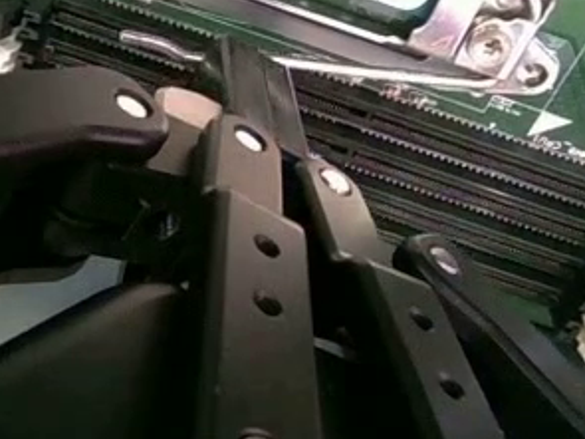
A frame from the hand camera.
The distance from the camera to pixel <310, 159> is 133 millimetres.
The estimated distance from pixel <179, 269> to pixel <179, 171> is 17 millimetres.
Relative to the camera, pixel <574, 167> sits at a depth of 178 millimetres.
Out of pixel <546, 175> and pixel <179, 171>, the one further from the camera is pixel <546, 175>.
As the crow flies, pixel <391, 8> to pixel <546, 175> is 53 millimetres.
